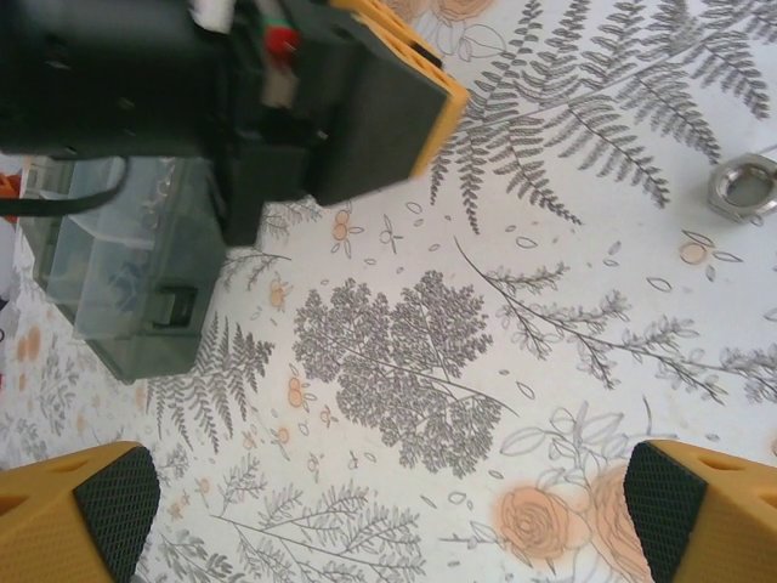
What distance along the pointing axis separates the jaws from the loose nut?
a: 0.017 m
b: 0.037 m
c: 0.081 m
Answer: c: 0.081 m
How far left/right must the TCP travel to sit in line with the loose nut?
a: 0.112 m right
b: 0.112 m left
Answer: a: 0.112 m right
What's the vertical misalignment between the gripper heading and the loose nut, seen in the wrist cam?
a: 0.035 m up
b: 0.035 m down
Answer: a: 0.035 m up
